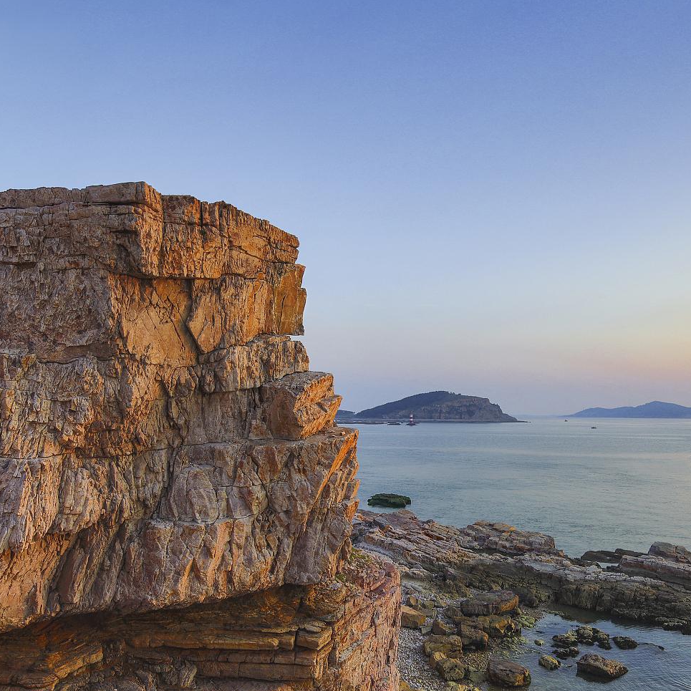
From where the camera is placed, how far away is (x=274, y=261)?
50.5 ft

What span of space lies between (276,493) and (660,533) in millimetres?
61308

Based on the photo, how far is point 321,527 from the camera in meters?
13.5

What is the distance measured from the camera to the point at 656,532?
200 ft

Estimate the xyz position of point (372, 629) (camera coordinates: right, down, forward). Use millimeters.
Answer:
(708, 7478, 14728)

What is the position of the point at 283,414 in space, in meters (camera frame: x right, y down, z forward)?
(-1.35, 1.68, 13.64)

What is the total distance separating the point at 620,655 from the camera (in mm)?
31961

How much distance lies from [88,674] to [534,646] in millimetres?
28515

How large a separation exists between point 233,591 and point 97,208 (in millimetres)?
8181

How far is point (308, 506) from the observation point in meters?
13.2

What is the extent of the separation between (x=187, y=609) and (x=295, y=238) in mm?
9157

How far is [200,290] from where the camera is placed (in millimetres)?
13851

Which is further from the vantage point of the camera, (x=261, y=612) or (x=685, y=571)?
(x=685, y=571)

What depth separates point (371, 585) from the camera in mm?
14943

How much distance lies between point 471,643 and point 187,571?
25503 millimetres

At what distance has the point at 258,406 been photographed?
549 inches

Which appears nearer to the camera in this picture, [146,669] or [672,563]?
[146,669]

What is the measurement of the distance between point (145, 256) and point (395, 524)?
4790 centimetres

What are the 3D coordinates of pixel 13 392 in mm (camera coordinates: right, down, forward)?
(-6158, 1032, 11676)

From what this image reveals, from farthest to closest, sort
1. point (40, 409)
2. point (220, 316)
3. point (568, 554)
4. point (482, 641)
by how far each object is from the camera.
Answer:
1. point (568, 554)
2. point (482, 641)
3. point (220, 316)
4. point (40, 409)

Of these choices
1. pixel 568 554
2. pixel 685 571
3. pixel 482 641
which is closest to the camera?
pixel 482 641

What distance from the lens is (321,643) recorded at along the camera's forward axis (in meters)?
13.2
